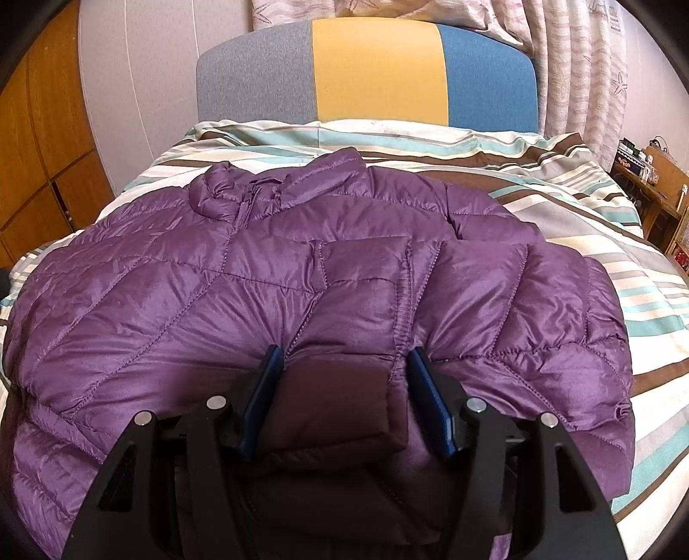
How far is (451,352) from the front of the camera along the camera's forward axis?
10.7 centimetres

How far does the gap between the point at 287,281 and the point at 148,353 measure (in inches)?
3.40

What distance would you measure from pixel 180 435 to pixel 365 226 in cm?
14.7

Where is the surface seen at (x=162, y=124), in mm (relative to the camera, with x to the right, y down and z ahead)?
(-849, -774, 847)

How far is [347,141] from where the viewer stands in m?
0.59

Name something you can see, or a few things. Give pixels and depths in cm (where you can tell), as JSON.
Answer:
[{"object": "striped bed cover", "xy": [646, 301]}, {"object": "cluttered wooden shelf", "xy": [659, 189]}, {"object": "purple quilted jacket", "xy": [215, 301], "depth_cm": 12.7}]

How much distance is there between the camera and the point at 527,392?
0.277 feet

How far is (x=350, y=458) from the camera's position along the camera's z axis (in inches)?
2.95

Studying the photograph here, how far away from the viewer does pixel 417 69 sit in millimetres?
537

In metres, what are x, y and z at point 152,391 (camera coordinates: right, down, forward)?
(-0.094, 0.050, 0.098)

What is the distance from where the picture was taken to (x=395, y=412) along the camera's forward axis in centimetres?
8.8

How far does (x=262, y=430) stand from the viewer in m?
0.08

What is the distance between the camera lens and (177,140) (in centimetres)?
92.0

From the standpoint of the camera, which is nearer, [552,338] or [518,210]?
[552,338]

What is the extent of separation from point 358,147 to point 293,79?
0.951 ft

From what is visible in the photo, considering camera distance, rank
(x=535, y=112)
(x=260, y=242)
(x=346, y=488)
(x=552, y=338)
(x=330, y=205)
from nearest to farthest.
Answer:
(x=346, y=488), (x=552, y=338), (x=260, y=242), (x=330, y=205), (x=535, y=112)

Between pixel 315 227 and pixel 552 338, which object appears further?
pixel 315 227

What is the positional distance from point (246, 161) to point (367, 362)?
0.38 meters
